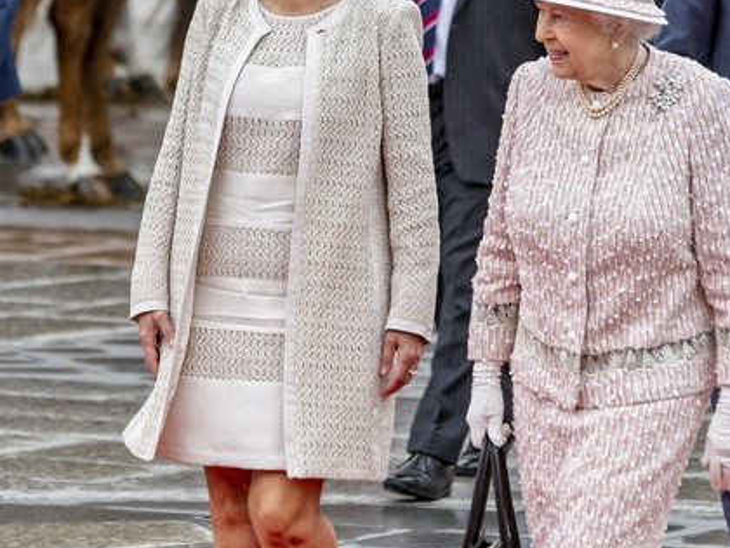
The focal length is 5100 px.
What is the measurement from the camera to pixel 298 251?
899 cm

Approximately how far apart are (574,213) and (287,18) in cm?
86

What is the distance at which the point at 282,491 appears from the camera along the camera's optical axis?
8.97m

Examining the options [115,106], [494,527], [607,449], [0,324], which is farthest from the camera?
[115,106]

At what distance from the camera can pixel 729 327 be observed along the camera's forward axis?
8584 millimetres

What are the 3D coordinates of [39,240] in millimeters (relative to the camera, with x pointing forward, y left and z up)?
(24594, 1570, 159)

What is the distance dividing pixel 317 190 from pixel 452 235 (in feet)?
17.2

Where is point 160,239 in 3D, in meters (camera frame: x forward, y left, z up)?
(9.15, 0.37, 0.06)

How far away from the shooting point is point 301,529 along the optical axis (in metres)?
8.96

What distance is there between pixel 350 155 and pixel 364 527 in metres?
4.02

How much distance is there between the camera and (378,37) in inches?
362

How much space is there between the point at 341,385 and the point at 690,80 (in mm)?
853

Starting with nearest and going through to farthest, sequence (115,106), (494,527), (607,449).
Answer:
(607,449) < (494,527) < (115,106)

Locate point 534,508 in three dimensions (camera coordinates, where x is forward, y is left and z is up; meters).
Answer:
(8.65, -0.29, -0.40)

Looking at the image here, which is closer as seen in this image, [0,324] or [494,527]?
[494,527]

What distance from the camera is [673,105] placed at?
8.66 meters

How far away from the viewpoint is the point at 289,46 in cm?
911

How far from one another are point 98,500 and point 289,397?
469 centimetres

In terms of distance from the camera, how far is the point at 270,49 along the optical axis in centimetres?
911

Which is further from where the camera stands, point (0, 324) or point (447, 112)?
point (0, 324)

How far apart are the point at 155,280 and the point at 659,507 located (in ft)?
3.72

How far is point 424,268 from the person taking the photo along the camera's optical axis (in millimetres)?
9176

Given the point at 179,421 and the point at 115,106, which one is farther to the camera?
the point at 115,106
